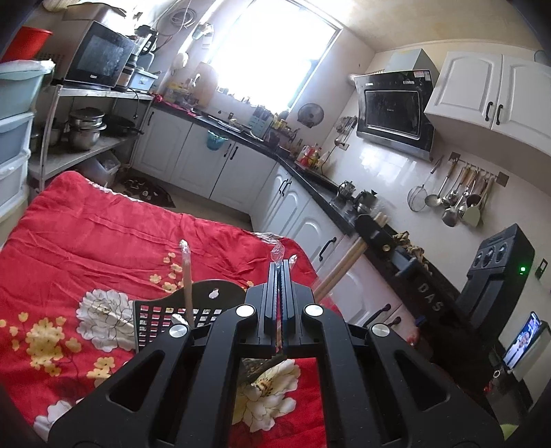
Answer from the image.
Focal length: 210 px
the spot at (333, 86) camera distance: 2.11 metres
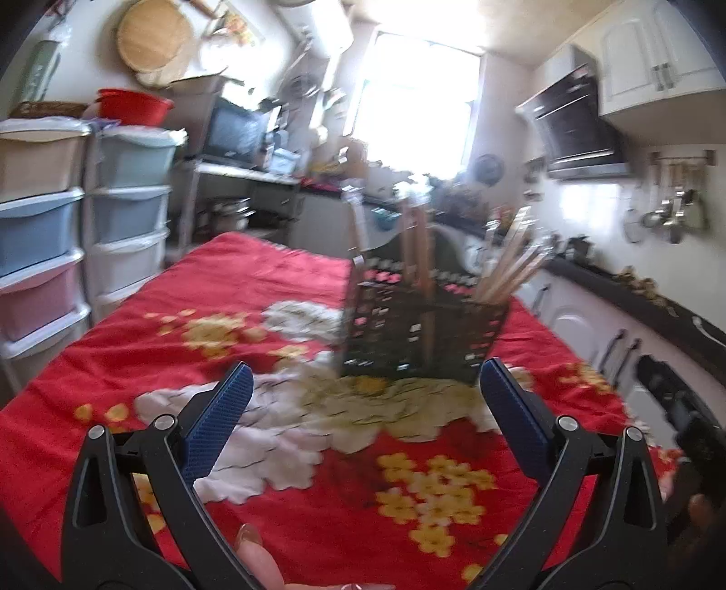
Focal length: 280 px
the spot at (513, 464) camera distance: 0.19 metres
